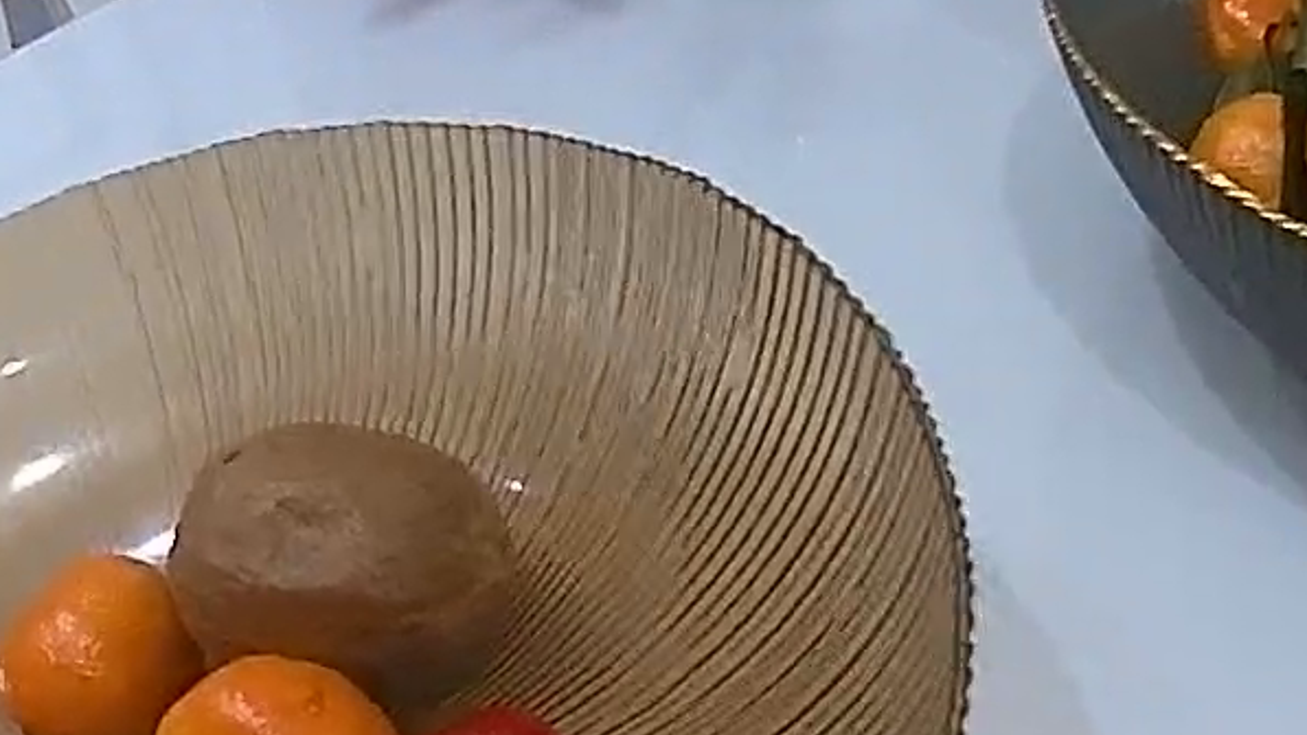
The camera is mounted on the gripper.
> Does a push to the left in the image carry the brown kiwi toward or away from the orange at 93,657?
Toward
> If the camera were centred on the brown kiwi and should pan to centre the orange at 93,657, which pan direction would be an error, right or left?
Right
